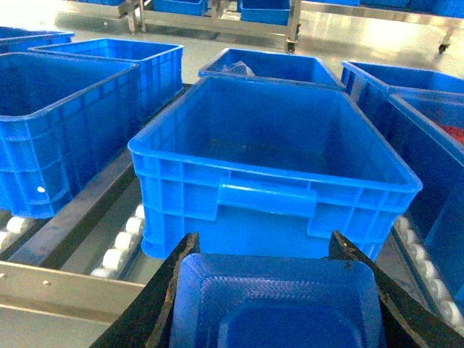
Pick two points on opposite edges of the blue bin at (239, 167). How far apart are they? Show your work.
Real span: about 30.6 cm
Edges: (135, 167), (408, 168)
Span in pixels = sqrt((408 - 135)^2 + (168 - 167)^2) = 273 px
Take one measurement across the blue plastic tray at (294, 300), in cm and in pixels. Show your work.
Real span: about 4.2 cm
Edges: (175, 300), (378, 300)
Span in pixels = 378 - 175 = 203 px
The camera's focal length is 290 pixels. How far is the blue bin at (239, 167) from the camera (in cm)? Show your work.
Distance from the camera = focal length * real span / span in pixels = 290 * 30.6 / 273 = 32.5 cm
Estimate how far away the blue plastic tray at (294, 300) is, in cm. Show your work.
Distance from the camera = focal length * real span / span in pixels = 290 * 4.2 / 203 = 6.0 cm
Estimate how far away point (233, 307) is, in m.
0.061
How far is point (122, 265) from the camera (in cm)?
39.8
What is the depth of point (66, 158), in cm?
44.9
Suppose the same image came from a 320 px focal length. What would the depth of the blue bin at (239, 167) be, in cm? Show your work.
Distance from the camera = focal length * real span / span in pixels = 320 * 30.6 / 273 = 35.9 cm
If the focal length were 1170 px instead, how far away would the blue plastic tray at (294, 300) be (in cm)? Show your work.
Distance from the camera = focal length * real span / span in pixels = 1170 * 4.2 / 203 = 24.2 cm
